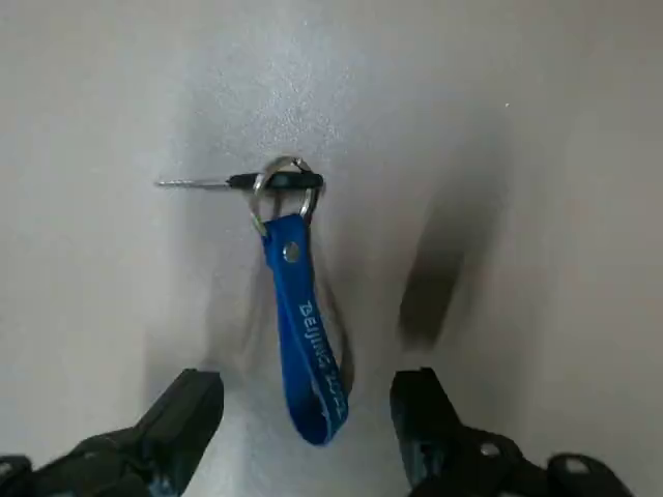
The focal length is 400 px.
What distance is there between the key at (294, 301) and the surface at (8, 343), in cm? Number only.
12.1

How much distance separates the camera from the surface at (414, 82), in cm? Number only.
15.4

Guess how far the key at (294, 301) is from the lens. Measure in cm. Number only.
15.2

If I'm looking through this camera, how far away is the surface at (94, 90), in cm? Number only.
14.9

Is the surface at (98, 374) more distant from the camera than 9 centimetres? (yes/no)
yes

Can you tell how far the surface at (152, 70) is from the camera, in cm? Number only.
14.9

